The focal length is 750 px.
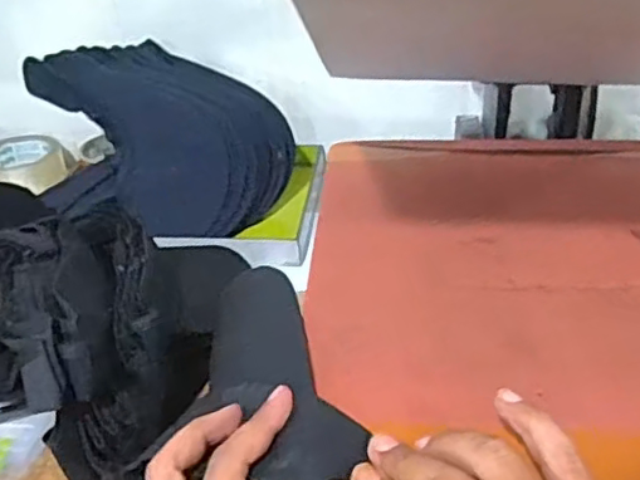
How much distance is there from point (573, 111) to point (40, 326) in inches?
20.03

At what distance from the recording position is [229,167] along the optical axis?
794 millimetres

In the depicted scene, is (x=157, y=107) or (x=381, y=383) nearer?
(x=381, y=383)

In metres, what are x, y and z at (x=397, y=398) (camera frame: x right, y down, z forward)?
(0.042, 0.086, 0.403)

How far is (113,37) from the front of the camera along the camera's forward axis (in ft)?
2.838

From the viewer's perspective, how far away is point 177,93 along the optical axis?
785 millimetres

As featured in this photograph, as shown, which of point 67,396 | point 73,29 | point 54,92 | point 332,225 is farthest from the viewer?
point 73,29

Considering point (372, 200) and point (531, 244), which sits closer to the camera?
point (531, 244)

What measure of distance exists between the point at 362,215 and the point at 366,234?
0.086 ft

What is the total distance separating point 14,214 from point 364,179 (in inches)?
14.17

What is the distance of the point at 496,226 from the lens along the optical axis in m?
0.538

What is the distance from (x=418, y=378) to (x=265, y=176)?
436 millimetres

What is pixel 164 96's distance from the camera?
2.562ft

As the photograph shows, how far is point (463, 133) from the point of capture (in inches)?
34.50

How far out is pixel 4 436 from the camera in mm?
588

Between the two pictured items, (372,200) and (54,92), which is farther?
(54,92)

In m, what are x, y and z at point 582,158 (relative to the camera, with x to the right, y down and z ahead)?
(0.221, -0.068, 0.628)

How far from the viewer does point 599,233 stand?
523 mm

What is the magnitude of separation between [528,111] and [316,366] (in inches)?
22.91

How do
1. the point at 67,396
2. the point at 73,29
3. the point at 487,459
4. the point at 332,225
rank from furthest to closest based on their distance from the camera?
the point at 73,29, the point at 332,225, the point at 67,396, the point at 487,459

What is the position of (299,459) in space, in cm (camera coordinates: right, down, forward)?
(-1.0, 10.8, 37.0)

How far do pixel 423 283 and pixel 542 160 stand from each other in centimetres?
21.1

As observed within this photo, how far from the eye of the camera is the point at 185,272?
73.6 centimetres
